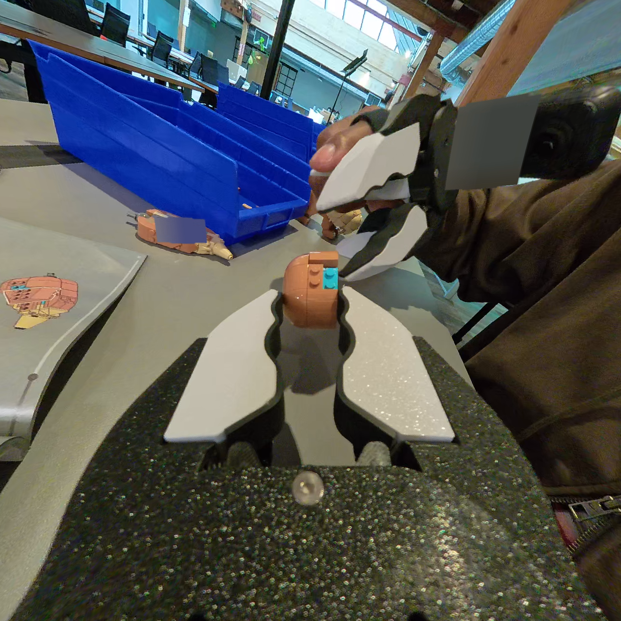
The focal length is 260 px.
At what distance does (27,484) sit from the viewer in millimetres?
112

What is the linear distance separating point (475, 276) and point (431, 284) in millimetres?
3205

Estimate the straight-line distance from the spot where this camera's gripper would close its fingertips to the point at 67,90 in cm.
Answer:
38.9

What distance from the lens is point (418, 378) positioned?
0.255ft

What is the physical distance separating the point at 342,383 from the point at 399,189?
0.608 feet

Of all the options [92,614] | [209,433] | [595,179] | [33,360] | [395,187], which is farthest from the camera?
[595,179]

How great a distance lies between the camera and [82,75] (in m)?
0.271

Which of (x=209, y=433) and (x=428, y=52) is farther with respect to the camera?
(x=428, y=52)

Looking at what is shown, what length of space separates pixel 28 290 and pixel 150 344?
0.078 m

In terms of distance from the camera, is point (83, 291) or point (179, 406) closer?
point (179, 406)

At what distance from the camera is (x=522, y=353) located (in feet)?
0.935

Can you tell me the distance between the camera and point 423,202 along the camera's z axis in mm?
201

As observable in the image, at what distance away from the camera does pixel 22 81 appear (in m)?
2.576

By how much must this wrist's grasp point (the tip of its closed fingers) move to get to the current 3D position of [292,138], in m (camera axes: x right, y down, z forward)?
(-0.040, -0.391, 0.463)

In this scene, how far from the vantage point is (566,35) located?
2843 millimetres

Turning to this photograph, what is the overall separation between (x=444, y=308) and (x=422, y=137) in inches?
117.47

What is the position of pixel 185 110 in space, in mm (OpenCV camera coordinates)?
(-220, -351, 456)

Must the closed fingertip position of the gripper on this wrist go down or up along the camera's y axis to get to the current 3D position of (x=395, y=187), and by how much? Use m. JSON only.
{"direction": "up", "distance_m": 0.088}

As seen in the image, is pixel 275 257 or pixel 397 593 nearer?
pixel 397 593

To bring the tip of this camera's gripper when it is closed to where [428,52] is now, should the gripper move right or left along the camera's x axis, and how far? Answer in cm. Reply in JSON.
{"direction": "right", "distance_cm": 200.7}

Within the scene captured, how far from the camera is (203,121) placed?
1.491 ft

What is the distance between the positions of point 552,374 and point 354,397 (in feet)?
0.920

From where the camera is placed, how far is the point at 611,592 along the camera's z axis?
17.2 cm

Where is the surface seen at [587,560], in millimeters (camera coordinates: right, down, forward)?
(196, 176, 184)

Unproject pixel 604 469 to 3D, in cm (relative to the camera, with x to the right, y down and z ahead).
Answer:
(21.8, 11.8, 19.4)

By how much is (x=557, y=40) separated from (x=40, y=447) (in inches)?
201.06

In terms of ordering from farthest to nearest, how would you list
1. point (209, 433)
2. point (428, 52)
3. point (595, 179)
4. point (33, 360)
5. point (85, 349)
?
point (428, 52) → point (595, 179) → point (85, 349) → point (33, 360) → point (209, 433)
